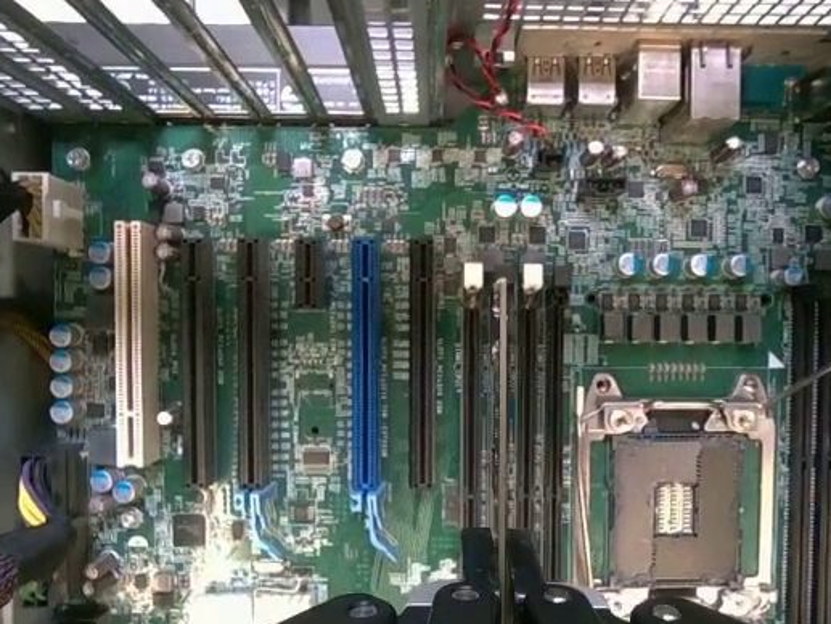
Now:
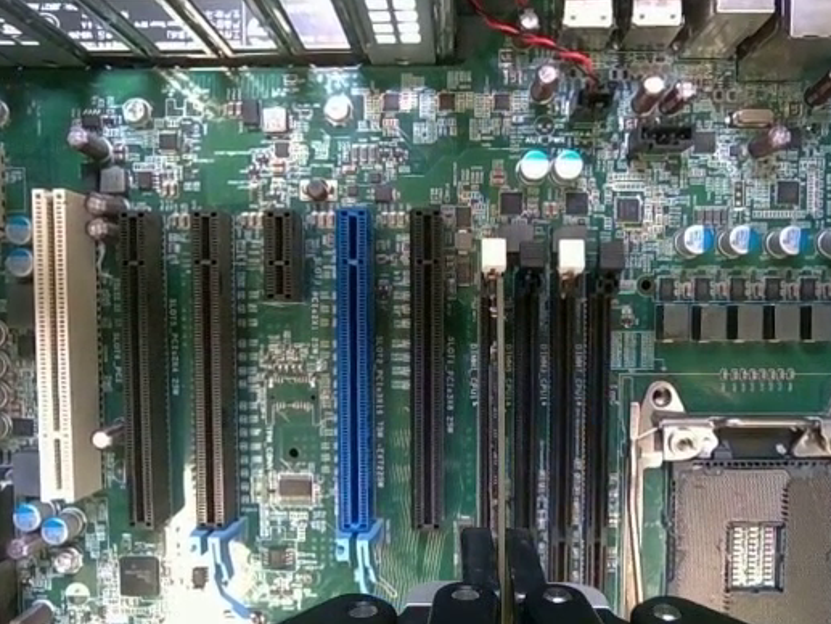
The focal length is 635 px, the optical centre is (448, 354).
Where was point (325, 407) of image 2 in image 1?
[340, 393]
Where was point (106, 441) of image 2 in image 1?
[169, 419]
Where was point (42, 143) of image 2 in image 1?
[115, 183]
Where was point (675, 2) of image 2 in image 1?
[610, 86]
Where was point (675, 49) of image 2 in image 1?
[613, 118]
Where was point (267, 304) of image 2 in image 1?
[296, 312]
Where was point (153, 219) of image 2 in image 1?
[206, 244]
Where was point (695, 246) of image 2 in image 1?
[627, 269]
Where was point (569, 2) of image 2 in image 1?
[531, 84]
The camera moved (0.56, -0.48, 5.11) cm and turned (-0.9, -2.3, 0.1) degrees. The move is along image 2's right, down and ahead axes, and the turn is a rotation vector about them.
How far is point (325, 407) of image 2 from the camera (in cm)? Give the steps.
Same point in image 1: (340, 393)
Lens distortion: small
Corrected for the turn = (340, 393) rotated by (0.9, 2.3, -0.1) degrees = (366, 383)
Shift in x = 366 - 325 = 41 px
Pixels from centre = 366 - 448 = -82 px
Depth = (focal length × move right - pixels from centre × move ahead) / shift = (635 × 0.56 - (-82) × 5.11) / 41 = (355.6 - (-419.02)) / 41 = 774.62 / 41 = 18.9 cm
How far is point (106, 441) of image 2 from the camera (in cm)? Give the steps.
Same point in image 1: (169, 419)
Lens distortion: small
Corrected for the turn = (169, 419) rotated by (0.9, 2.3, -0.1) degrees = (199, 408)
Shift in x = 199 - 106 = 93 px
Pixels from centre = 199 - 448 = -249 px
Depth = (focal length × move right - pixels from centre × move ahead) / shift = (635 × 0.56 - (-249) × 5.11) / 93 = (355.6 - (-1272.39)) / 93 = 1627.99 / 93 = 17.5 cm
